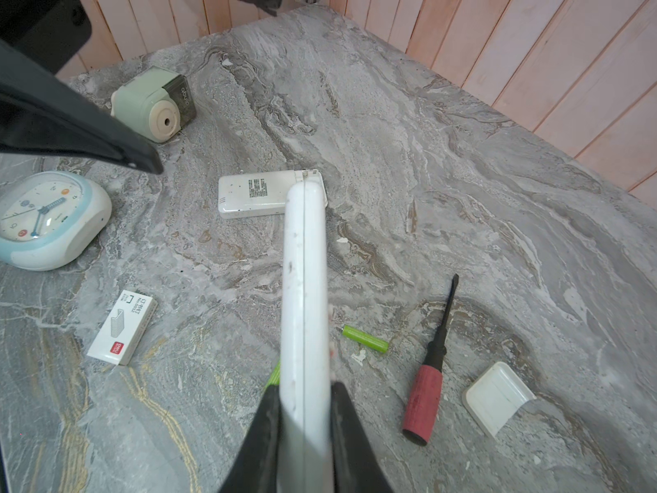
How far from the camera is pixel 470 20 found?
18.73 inches

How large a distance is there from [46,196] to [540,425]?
1.658ft

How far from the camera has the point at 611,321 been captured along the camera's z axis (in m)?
0.317

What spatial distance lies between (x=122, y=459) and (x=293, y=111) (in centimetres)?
42.8

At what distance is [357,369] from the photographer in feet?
0.839

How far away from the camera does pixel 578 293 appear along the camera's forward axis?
1.076 feet

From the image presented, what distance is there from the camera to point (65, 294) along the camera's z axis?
24.8cm

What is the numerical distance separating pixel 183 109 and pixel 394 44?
1.511 ft

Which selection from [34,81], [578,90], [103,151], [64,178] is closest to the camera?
[34,81]

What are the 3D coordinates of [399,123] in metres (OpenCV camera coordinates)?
(0.107, -0.179, 0.438)

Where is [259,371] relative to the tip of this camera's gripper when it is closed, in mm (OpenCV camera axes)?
(-52, 55, 148)

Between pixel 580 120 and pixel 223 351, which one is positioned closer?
pixel 223 351

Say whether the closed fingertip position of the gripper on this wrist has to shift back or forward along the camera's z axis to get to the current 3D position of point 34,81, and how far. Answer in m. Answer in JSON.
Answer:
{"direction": "back", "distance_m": 0.025}

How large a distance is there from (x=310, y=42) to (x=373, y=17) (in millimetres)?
165

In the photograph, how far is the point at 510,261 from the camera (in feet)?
1.106

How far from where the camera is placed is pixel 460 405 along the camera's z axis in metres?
0.255

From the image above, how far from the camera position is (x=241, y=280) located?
280 millimetres

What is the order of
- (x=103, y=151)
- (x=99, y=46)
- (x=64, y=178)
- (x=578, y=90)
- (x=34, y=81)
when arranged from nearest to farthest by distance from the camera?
(x=34, y=81)
(x=103, y=151)
(x=64, y=178)
(x=578, y=90)
(x=99, y=46)

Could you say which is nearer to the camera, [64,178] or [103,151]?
[103,151]

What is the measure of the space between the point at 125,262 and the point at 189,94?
0.234 m

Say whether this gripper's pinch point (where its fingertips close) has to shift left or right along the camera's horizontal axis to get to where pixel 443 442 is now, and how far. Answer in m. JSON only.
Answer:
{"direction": "right", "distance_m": 0.103}

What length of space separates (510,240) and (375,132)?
22.4 cm

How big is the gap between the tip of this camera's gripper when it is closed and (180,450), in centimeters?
18.4

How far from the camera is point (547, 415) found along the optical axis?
262 mm

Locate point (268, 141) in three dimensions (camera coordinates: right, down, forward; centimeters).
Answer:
(-8.8, -14.1, 38.4)

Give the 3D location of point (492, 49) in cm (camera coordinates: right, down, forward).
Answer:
(26.6, -30.2, 47.3)

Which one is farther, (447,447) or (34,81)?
(447,447)
